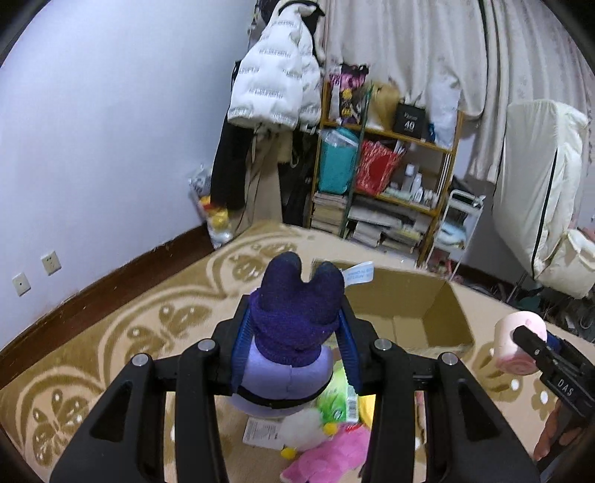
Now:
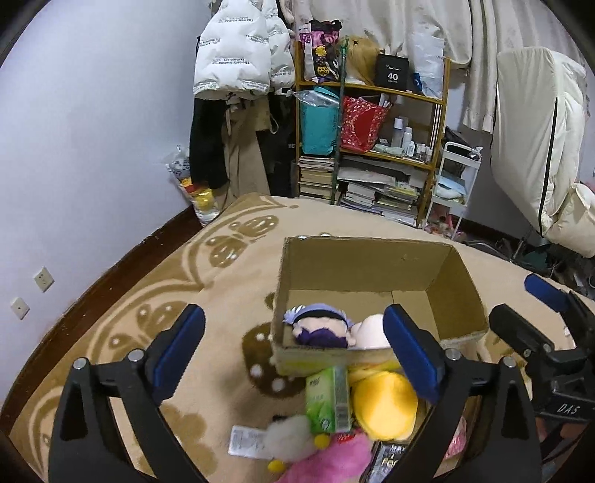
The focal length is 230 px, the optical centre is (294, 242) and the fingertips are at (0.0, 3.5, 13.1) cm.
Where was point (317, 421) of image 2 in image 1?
[329, 412]
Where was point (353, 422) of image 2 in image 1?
[359, 415]
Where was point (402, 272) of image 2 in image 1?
[403, 299]
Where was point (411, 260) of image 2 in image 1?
[411, 289]
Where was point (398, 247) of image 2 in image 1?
[402, 277]
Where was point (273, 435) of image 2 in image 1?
[287, 425]
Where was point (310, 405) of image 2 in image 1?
[323, 399]
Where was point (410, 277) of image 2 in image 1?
[409, 304]
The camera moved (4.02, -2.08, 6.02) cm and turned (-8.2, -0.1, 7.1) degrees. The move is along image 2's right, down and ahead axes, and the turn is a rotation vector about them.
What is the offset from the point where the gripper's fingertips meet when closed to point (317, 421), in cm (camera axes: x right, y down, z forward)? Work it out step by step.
Match in image 1: (329, 412)
Lens distortion: too large to triangulate
Depth by eye ≈ 18.0 cm
Right of the camera ≈ 2.3 cm
Down from the camera ≈ 18.1 cm
From the fingertips = (right, down, depth) - fingertips = (2.3, 18.1, 18.0) - (0.0, 3.5, 13.1) = (2.3, 14.6, 4.9) cm
Would closing now pinch that exact spot? no
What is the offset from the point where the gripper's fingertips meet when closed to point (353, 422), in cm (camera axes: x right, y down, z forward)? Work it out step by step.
Match in image 1: (359, 415)
Lens distortion: too large to triangulate
Depth by eye ≈ 17.9 cm
Right of the camera ≈ 6.2 cm
Down from the camera ≈ 18.9 cm
From the fingertips = (right, down, depth) - fingertips = (6.2, 18.9, 17.9) - (0.0, 3.5, 13.1) = (6.2, 15.4, 4.8) cm
Would closing now pinch that exact spot? no
